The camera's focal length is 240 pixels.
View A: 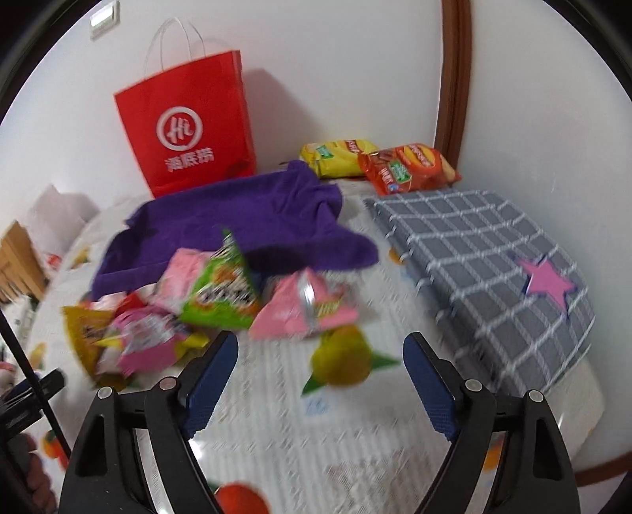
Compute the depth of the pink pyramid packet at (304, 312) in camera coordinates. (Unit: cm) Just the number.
17.9
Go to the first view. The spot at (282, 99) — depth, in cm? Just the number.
42.2
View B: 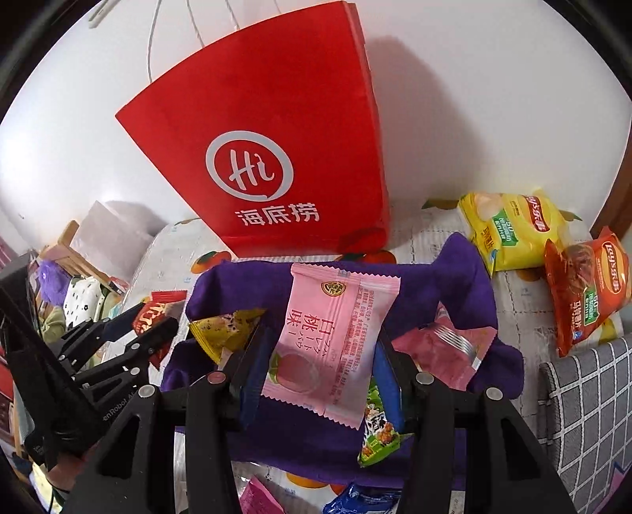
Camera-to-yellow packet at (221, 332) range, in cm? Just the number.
22.4
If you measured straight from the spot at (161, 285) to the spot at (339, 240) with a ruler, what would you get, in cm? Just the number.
32.8
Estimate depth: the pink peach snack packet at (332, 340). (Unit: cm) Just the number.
10.5
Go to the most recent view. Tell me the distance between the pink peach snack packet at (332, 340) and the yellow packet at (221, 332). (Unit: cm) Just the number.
16.1
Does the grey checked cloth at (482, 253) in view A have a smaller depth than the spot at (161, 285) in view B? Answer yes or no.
Yes.
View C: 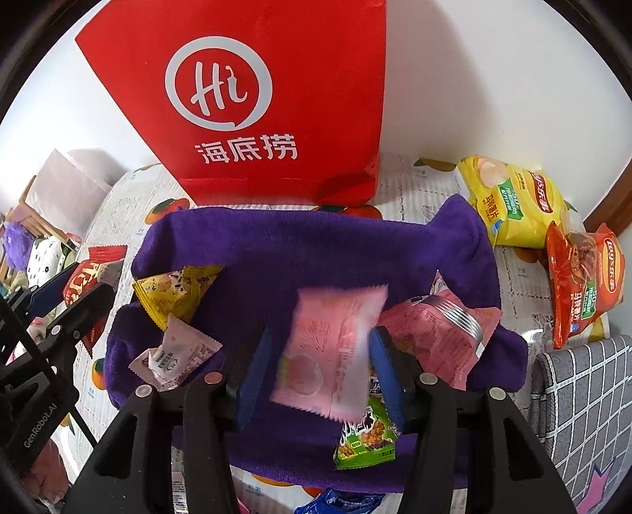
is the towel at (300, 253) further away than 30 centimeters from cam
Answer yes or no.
No.
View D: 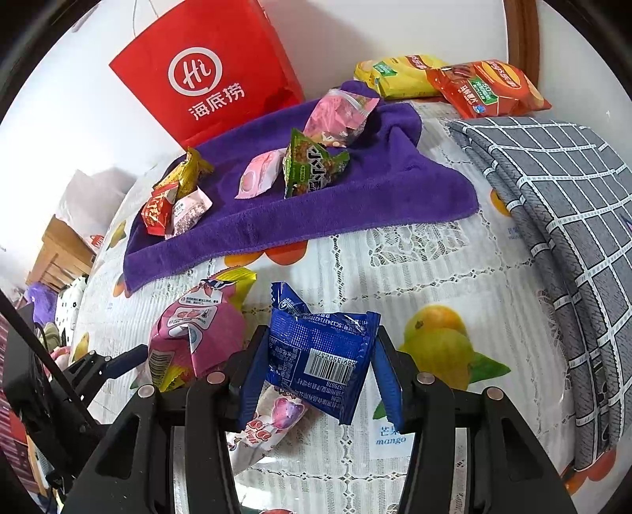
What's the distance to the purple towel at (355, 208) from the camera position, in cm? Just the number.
17.4
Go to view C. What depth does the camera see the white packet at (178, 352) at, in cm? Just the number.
16.4
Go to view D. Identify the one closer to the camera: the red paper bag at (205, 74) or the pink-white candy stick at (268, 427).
pink-white candy stick
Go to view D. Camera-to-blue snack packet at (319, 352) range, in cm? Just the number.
10.4
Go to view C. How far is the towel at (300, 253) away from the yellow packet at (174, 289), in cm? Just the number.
11.4
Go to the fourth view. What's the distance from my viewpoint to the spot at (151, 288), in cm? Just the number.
23.9
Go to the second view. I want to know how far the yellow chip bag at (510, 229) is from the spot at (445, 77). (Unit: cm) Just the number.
18.7
